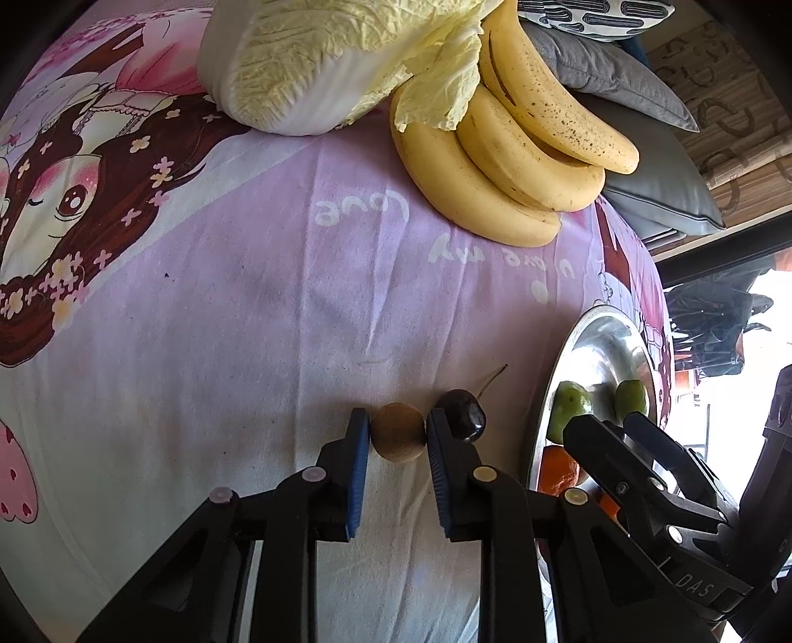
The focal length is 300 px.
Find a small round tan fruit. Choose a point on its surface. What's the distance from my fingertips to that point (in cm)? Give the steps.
Where the fingertips would meet: pixel (394, 419), depth: about 13.1 cm
Small round tan fruit: pixel (398, 433), depth: about 12.0 cm
Forward = object depth - fingertip depth = 12.0 - 13.1 = -1.1 cm
Right of the fingertips: about 0.2 cm
Down from the fingertips: about 0.3 cm
Distance = sqrt(forward^2 + right^2 + down^2) = sqrt((-1.1)^2 + 0.2^2 + 0.3^2) = 1.2 cm
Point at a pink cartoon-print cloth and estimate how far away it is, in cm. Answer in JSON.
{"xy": [247, 297], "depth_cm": 11.9}
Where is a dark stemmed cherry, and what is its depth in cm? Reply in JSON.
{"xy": [464, 414], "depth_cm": 13.9}
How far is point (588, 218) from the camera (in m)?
0.279
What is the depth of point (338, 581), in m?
0.110
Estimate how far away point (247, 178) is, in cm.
12.5
